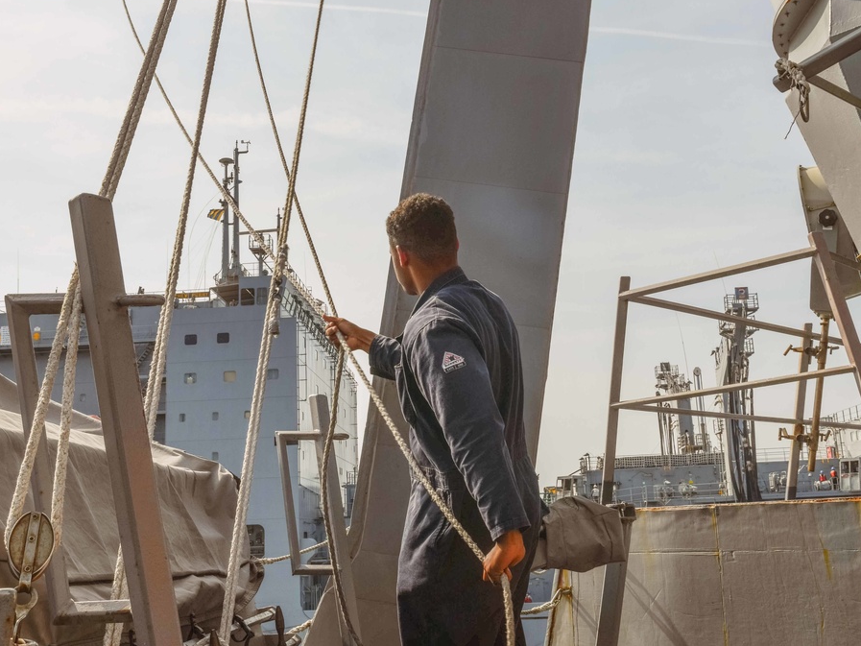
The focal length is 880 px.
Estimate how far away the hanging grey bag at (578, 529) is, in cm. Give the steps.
Edges: (536, 548), (626, 548)
True size: about 24.3 cm
Size in pixels = 626 - 536 = 90 px
Depth = focal length * true size / size in pixels = 880 * 24.3 / 90 = 237.6 cm
